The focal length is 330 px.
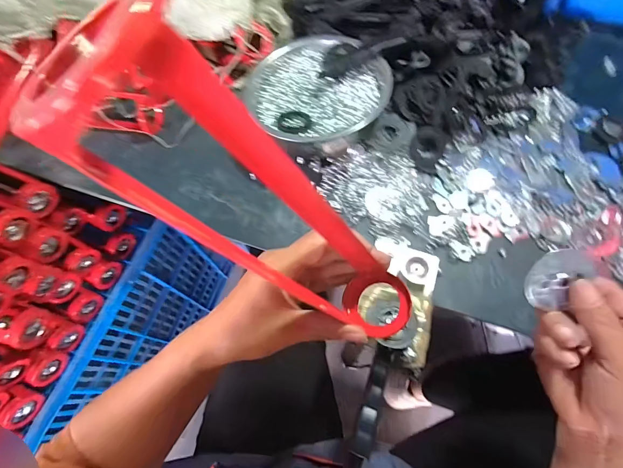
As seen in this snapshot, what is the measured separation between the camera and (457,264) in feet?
1.26

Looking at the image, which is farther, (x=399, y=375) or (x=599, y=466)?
(x=399, y=375)

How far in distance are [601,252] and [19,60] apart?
812mm

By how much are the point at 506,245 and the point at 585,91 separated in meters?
0.32

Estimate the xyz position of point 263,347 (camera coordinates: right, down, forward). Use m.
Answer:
(-0.035, 0.082, 0.235)

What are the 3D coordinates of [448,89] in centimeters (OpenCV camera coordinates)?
(18.2, -19.3, 43.5)

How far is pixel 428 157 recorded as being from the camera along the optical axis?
16.94 inches

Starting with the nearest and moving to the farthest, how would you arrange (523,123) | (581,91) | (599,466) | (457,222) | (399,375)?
(599,466)
(457,222)
(523,123)
(581,91)
(399,375)

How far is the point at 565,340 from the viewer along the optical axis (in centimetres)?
21.9

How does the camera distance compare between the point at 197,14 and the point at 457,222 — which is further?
the point at 197,14

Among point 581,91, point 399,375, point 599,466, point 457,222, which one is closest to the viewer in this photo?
point 599,466

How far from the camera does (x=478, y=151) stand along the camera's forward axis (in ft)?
1.44

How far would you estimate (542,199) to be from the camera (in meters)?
0.41

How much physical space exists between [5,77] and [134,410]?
1.714ft

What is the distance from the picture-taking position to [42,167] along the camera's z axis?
19.24 inches

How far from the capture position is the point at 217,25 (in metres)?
0.46

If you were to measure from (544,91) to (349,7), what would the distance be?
12.09 inches

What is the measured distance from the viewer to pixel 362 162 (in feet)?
1.41

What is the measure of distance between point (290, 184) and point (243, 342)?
12.1 centimetres

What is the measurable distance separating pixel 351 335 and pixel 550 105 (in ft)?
1.56

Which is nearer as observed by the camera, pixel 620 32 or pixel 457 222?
pixel 457 222

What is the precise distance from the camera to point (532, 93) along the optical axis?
0.48 metres

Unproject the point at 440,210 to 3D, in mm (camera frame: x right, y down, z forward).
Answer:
(163, -30, 413)
